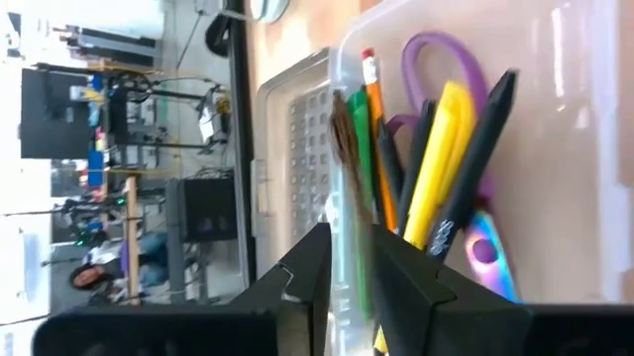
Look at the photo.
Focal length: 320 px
Q: Quick one: depth of pixel <23, 89> in m? Answer in a sentence.
A: Pixel <23, 89> lies at roughly 2.33 m from the camera.
Q: What's nearer the camera in this picture, pixel <44, 243> or pixel <579, 287>? Answer in a sentence.
A: Comparing how far pixel <44, 243> and pixel <579, 287> are from the camera, the nearer is pixel <579, 287>.
Q: what is distance of pixel <177, 18> to the camera
Answer in m. Answer in a sentence.
A: In camera coordinates, pixel <177, 18> has a depth of 3.96 m.
Q: Work out how far the translucent rounded supply box located at <584, 148> is from the camera's viewpoint. Answer in m. Answer in a sentence.
A: Relative to the camera, the translucent rounded supply box located at <584, 148> sits at a depth of 0.13 m.
Q: Pixel <23, 89> is how far from the translucent rounded supply box located at <584, 148> in m? Answer in a sentence.
A: Measured point to point, the translucent rounded supply box located at <584, 148> and pixel <23, 89> are 3.24 m apart.
Q: Is pixel <32, 34> more than 1.8 m from where the picture was taken? Write 1 for yes and 0 for no.
A: 1
Q: How far into the scene is pixel <246, 295>, counting from the camera in m? Answer in a sentence.
A: Measured from the camera, pixel <246, 295> is 0.06 m away.
